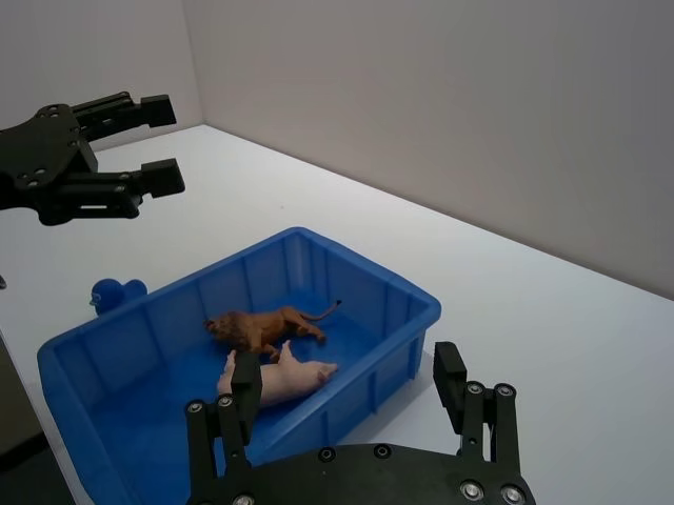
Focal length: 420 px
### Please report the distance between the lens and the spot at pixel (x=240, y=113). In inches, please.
33.8in

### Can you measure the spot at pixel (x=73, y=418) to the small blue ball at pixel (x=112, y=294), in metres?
0.174m

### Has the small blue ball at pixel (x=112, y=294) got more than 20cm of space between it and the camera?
Yes

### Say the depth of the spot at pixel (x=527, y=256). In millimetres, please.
486mm

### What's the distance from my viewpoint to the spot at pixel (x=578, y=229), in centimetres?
45.9cm

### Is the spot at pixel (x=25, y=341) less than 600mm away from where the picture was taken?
Yes

